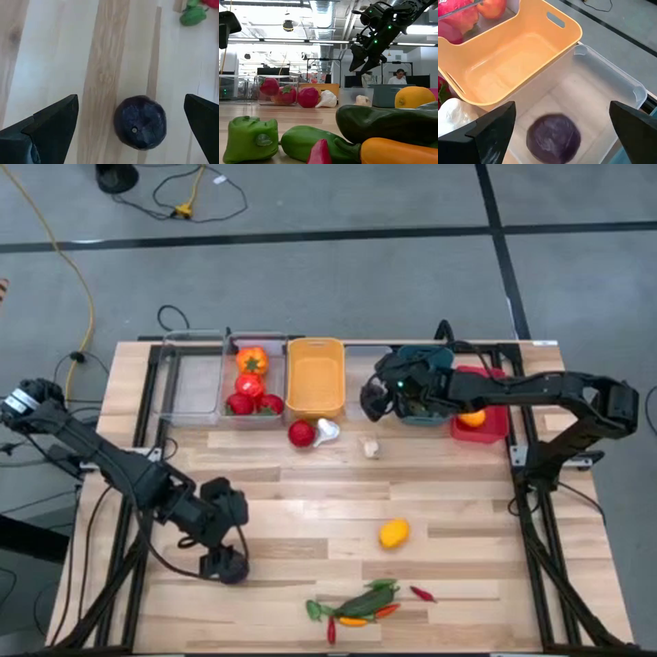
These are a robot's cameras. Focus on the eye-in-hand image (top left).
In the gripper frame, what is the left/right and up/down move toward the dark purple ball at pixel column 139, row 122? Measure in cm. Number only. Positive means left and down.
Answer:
-1.6, 6.1
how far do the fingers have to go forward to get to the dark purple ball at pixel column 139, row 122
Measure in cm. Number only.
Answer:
6.3
